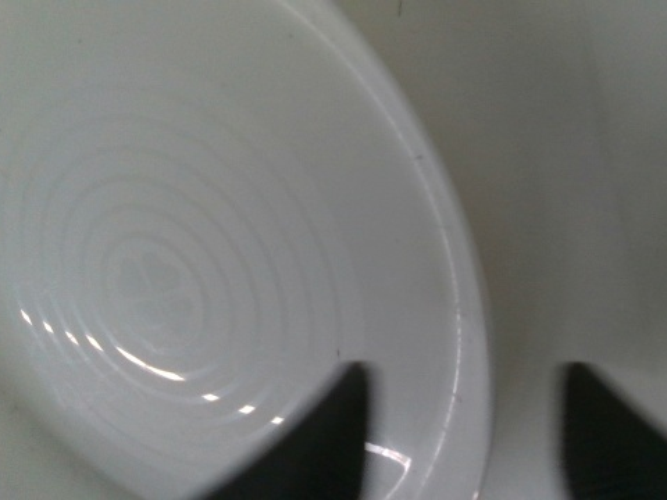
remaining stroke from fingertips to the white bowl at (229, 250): 3.3 centimetres
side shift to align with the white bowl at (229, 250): Left by 5.1 centimetres
